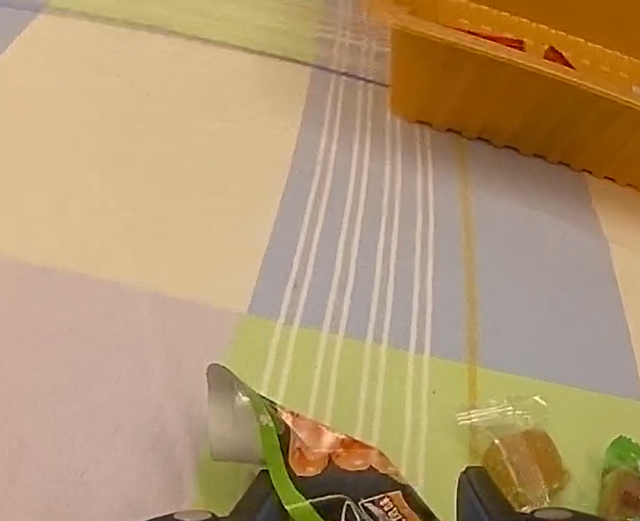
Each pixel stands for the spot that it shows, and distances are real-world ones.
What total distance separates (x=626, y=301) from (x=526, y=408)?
0.293 ft

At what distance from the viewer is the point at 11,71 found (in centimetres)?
29.1

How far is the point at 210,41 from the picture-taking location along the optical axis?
0.346m

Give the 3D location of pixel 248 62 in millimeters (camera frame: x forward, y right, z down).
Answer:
(340, -36, -99)

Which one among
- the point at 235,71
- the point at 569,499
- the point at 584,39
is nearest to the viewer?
the point at 569,499

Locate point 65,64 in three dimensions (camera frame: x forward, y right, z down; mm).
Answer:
(303, -119, -92)

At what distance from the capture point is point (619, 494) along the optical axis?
0.188 m

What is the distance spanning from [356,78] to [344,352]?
7.22 inches

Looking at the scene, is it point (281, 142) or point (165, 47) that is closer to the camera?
point (281, 142)

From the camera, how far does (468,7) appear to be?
44.7cm

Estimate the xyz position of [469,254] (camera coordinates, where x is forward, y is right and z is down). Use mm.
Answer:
(273, 59, -3)

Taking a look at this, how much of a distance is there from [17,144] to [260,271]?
0.370 ft

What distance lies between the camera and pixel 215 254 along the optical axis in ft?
0.783

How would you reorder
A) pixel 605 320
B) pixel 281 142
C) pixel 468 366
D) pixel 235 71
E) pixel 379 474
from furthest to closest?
pixel 235 71 > pixel 281 142 > pixel 605 320 > pixel 468 366 > pixel 379 474

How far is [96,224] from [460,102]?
0.177 meters

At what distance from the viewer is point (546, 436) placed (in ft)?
0.653

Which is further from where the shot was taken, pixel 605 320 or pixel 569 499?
pixel 605 320

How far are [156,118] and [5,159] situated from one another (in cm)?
6.8

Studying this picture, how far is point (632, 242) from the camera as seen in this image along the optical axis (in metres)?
0.311

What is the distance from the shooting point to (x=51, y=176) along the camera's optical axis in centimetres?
24.7

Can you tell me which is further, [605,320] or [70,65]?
[70,65]

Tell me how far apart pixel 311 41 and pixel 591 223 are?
0.580ft

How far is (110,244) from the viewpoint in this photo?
23.0 centimetres
